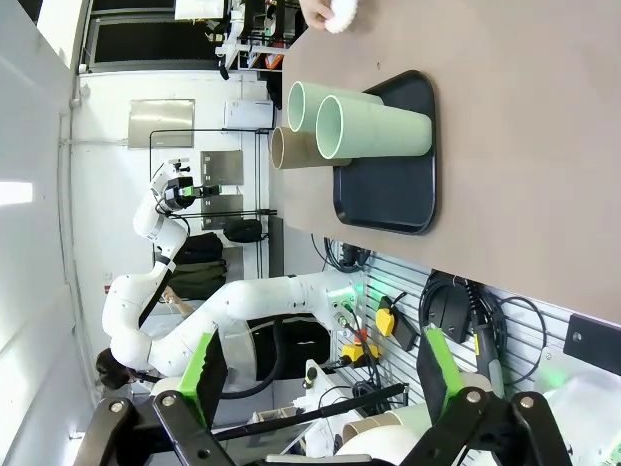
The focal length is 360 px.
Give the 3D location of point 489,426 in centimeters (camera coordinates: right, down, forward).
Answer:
(5.3, 5.7, 8.8)

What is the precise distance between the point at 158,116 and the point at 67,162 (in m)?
1.229

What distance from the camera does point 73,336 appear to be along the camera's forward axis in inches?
143.68

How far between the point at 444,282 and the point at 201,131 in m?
3.996

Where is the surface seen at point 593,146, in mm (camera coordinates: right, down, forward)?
(281, -88, 276)

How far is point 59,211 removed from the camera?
11.335 ft

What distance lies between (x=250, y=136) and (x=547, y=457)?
4477 mm

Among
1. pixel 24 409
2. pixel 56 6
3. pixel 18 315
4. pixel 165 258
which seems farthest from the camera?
pixel 56 6

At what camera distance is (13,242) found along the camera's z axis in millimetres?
2383

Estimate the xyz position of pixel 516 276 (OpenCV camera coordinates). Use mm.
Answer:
(247, 51, 386)

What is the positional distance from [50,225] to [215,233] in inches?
76.12

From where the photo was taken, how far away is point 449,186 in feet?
1.605

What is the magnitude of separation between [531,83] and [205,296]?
4.048 meters

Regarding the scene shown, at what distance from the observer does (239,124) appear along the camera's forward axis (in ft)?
13.626

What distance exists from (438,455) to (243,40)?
3.417 m

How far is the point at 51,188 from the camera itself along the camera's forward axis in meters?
3.232

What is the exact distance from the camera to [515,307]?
54.0 cm

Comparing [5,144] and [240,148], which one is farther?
[240,148]

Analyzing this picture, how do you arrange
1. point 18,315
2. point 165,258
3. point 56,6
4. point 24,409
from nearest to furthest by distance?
point 165,258 → point 24,409 → point 18,315 → point 56,6

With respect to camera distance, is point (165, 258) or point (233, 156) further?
point (233, 156)

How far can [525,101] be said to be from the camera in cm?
35.0

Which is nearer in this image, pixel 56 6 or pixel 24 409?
pixel 24 409

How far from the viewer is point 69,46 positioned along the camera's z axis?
324.3 cm
